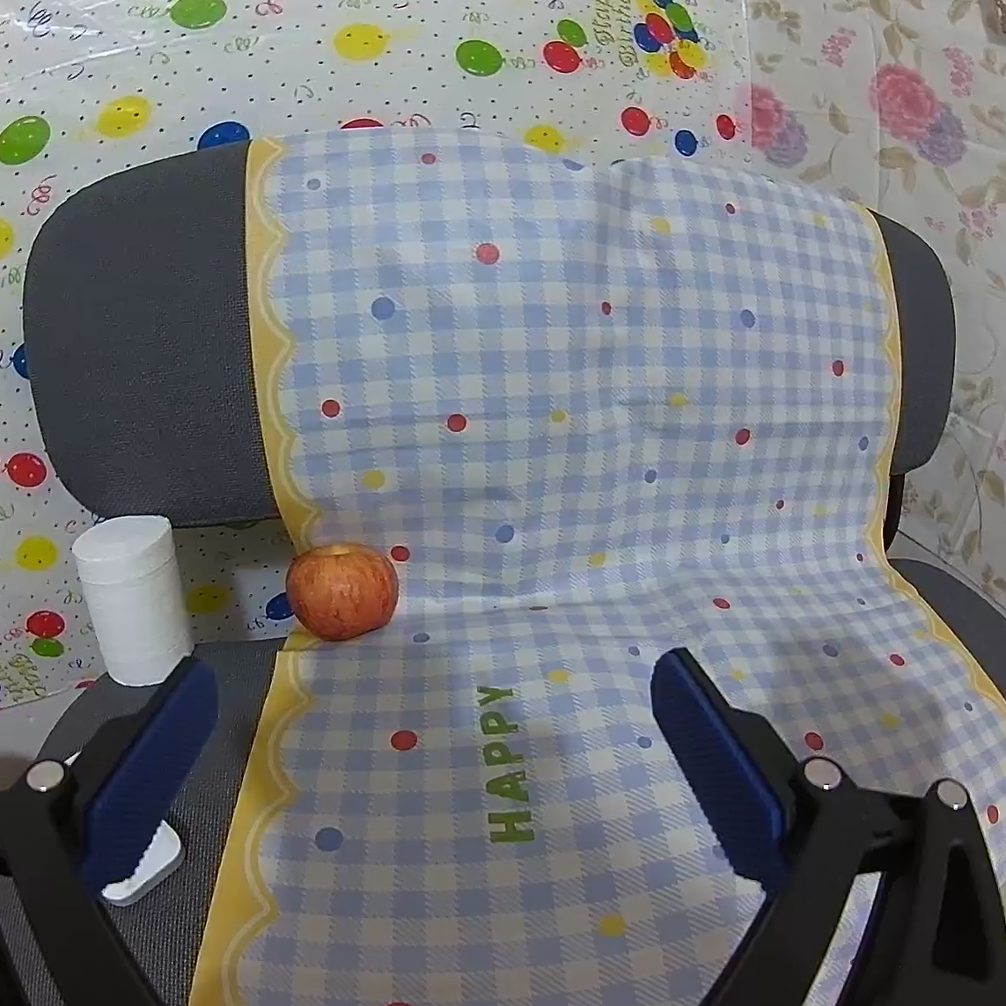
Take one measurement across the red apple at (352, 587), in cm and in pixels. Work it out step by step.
True size ≈ 8.0 cm
Endpoints: (289, 602), (398, 577)
Apparent size = sqrt((398 - 289)^2 + (602 - 577)^2) = 112 px
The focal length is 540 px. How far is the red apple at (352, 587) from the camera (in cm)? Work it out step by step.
Depth = focal length * true size / apparent size = 540 * 8.0 / 112 = 38.6 cm
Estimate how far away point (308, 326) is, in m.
0.33
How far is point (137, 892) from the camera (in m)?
0.20
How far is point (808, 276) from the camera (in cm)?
35.5
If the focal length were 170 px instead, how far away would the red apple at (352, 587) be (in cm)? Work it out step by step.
Depth = focal length * true size / apparent size = 170 * 8.0 / 112 = 12.1 cm
